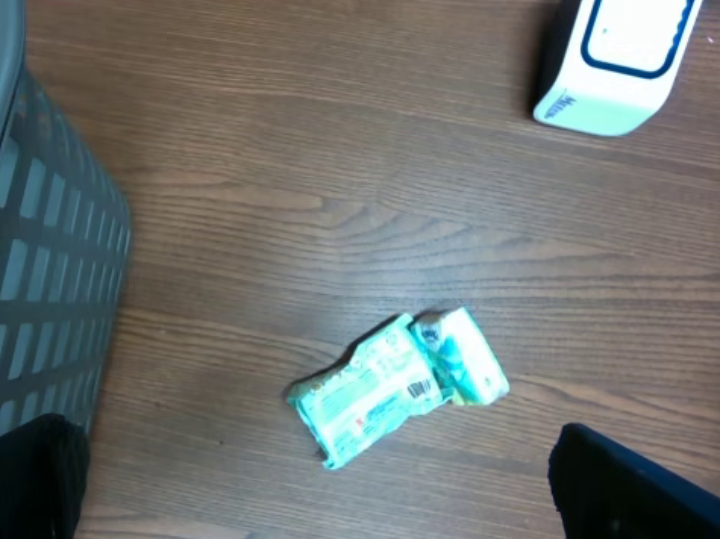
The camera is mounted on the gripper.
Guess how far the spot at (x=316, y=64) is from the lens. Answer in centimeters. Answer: 44 centimeters.
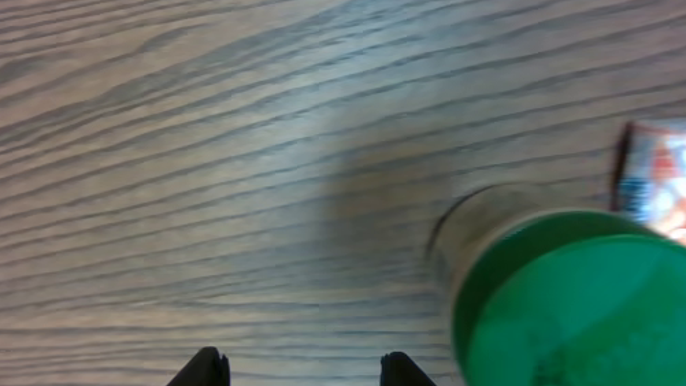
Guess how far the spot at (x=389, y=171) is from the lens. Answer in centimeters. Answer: 19 centimeters.
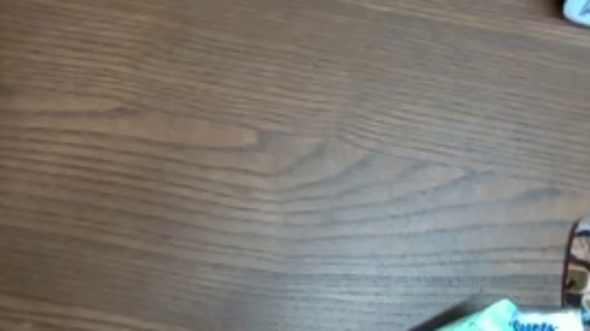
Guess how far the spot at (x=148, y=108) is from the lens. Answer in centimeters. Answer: 43 centimeters.
